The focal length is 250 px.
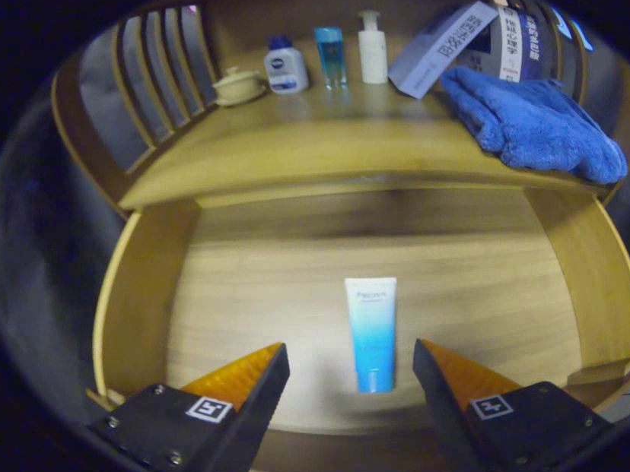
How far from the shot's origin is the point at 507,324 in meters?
0.185

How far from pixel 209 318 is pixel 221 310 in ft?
0.060

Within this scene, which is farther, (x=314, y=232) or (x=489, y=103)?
(x=314, y=232)

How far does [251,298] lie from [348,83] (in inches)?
15.93

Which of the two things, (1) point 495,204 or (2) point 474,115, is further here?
(1) point 495,204

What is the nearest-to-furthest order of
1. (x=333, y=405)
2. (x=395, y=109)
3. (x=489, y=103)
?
1. (x=489, y=103)
2. (x=333, y=405)
3. (x=395, y=109)

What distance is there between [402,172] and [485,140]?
0.079 m

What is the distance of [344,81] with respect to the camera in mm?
336

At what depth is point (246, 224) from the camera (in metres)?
0.330

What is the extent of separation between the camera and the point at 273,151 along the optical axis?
216 mm

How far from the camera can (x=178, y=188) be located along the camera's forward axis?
209mm

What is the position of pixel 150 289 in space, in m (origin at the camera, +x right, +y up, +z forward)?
(-0.191, -0.064, 0.233)

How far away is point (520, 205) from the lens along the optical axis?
27.9 centimetres

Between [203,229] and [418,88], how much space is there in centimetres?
36.2

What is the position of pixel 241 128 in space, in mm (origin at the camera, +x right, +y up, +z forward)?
(-95, 153, 274)

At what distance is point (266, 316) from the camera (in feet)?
0.797

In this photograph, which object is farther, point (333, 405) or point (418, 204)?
point (418, 204)

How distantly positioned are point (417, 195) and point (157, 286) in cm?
35.8

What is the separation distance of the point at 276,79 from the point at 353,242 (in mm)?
318

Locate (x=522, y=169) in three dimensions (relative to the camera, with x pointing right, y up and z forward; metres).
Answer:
(0.171, 0.071, 0.150)

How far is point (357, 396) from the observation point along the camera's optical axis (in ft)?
0.585

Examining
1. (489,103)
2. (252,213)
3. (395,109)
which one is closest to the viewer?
(489,103)

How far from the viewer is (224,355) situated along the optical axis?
0.220 metres
